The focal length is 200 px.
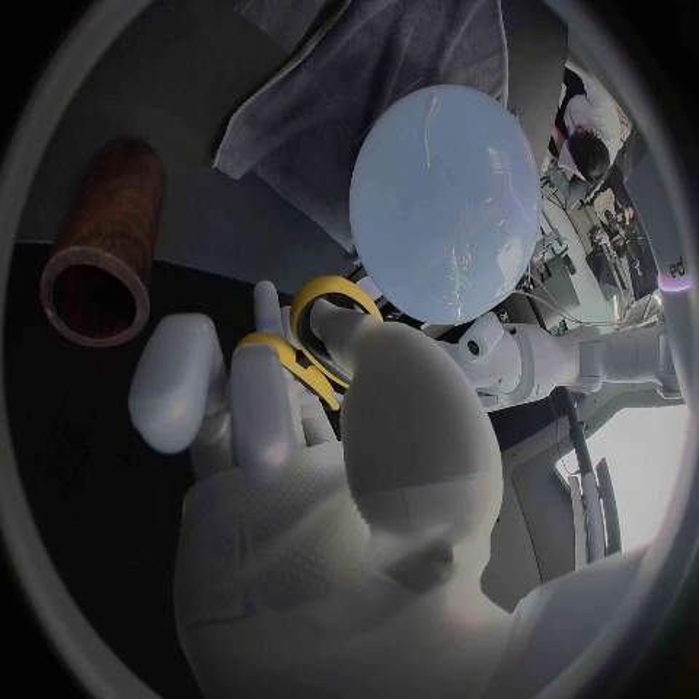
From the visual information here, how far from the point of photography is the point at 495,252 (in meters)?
0.10

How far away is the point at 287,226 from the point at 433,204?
0.19 metres

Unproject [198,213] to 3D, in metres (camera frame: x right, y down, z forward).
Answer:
(-0.156, -0.115, 0.156)

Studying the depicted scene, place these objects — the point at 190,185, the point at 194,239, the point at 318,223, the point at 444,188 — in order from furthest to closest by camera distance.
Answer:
the point at 318,223 > the point at 194,239 > the point at 190,185 > the point at 444,188

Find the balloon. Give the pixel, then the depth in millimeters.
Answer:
(443, 197), 96 millimeters

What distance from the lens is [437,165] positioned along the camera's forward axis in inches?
3.48

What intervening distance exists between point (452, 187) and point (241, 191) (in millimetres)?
195

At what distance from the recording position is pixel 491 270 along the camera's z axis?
10.9cm

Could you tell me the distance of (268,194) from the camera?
183mm

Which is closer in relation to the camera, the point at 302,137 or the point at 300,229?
the point at 302,137

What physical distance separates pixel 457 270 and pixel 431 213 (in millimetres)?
36

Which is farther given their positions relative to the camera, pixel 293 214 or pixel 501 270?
pixel 293 214

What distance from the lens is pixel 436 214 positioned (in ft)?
0.34

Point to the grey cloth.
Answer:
(344, 74)

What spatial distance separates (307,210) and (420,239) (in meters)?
0.16

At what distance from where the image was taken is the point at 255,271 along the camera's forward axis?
10.59 inches

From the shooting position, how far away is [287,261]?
28.4 cm

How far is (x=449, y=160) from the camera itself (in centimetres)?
8.3

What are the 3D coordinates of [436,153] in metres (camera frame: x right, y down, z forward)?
(0.053, -0.091, 0.085)
